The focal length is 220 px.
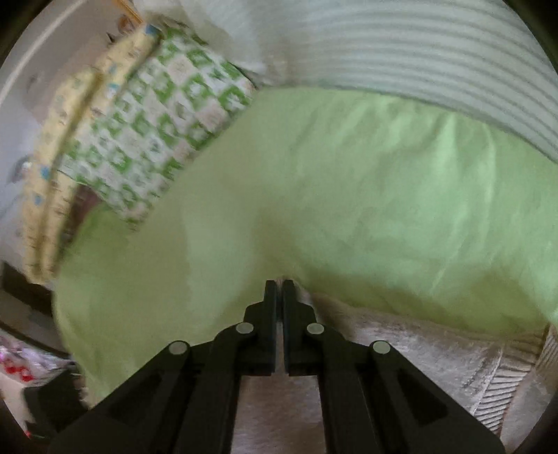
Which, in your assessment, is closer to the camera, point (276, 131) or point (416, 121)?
point (416, 121)

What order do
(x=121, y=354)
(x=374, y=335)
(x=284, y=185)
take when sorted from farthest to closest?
(x=121, y=354), (x=284, y=185), (x=374, y=335)

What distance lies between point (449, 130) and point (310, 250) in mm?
136

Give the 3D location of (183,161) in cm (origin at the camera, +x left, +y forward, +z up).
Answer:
(14.2, 28.6, 10.3)

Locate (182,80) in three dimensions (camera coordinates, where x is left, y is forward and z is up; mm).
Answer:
(136, 228, 212)

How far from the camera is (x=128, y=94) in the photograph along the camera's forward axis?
0.774 ft

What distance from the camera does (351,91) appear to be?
0.502 feet

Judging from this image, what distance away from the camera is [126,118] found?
0.802 ft

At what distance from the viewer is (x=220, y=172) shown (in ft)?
0.792

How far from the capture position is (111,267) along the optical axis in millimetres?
352

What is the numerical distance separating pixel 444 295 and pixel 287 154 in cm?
16.4

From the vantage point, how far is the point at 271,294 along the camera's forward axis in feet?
0.345

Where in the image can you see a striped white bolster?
(419, 52)

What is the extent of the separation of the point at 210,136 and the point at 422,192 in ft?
0.866

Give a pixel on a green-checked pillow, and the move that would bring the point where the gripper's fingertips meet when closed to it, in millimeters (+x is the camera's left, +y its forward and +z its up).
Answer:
[153, 133], offset (190, 133, 184)

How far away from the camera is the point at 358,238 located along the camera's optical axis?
0.131 meters

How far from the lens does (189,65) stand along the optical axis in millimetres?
221

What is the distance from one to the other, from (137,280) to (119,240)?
14.3 cm

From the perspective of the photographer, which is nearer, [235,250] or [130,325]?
[235,250]
